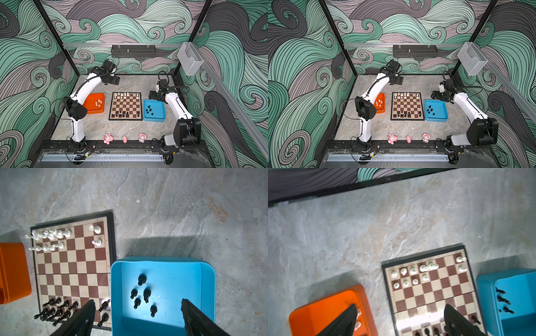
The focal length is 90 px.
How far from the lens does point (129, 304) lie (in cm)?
24.3

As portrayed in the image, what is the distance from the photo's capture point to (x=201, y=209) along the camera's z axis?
19.7 cm

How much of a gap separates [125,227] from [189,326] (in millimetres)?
211

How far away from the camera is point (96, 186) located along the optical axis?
0.839 ft

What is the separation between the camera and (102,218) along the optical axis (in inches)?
9.46

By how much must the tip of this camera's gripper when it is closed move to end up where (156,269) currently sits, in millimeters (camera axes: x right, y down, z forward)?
(44, -9, 129)

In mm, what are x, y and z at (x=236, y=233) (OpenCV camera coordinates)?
(193, -31, 185)

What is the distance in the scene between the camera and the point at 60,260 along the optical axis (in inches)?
10.98

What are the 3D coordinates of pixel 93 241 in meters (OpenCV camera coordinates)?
(-0.103, -0.021, 0.220)

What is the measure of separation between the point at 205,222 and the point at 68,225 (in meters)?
0.344

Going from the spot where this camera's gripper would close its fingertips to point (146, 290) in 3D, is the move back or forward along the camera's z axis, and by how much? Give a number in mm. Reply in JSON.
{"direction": "forward", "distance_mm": 132}

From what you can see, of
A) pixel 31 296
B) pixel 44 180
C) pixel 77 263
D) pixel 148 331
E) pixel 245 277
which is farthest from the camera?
pixel 31 296

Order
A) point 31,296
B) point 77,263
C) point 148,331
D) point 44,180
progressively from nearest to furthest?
point 148,331
point 77,263
point 44,180
point 31,296

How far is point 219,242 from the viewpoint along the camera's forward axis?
0.632 feet

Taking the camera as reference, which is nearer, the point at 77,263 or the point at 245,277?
the point at 245,277

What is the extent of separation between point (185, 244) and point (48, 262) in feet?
1.283

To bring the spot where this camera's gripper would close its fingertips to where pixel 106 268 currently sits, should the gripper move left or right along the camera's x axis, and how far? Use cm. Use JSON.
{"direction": "left", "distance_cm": 7.8}

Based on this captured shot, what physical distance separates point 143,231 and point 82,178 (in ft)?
0.743

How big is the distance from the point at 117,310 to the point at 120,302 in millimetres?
19

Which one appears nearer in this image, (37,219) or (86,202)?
(86,202)

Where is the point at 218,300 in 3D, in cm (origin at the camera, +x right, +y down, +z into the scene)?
(16.8, 9.6, 19.7)

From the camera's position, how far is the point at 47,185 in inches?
11.76

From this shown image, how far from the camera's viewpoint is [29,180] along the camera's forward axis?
31.6cm

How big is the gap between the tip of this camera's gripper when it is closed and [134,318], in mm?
184

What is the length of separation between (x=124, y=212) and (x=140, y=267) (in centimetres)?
13.7

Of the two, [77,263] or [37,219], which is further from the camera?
[37,219]

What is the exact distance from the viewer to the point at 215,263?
19.6 centimetres
